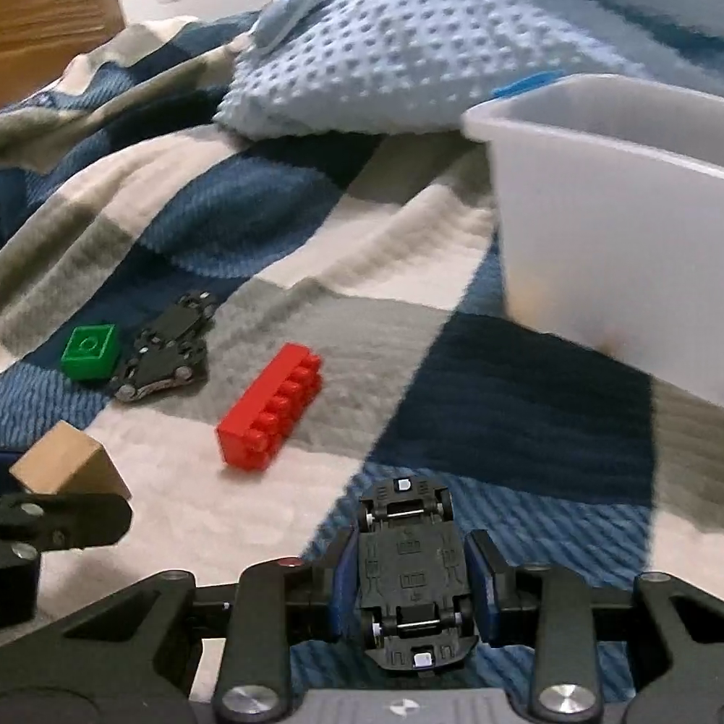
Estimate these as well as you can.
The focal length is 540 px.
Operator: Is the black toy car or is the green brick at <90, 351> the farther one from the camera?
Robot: the green brick
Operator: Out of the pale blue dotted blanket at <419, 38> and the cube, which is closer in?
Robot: the cube
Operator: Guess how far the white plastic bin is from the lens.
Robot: 23.2 centimeters
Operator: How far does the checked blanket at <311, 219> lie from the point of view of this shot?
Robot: 44.9 centimeters
